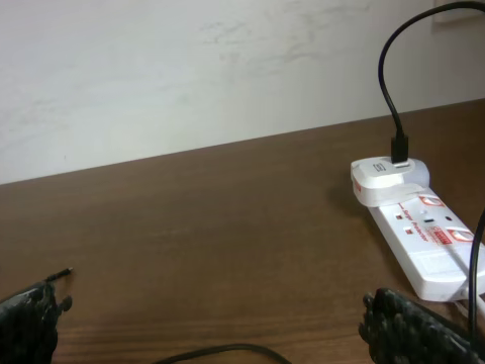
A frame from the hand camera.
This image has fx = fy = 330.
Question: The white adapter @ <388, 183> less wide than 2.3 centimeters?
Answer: no

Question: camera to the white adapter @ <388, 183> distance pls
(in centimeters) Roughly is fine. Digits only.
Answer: 33

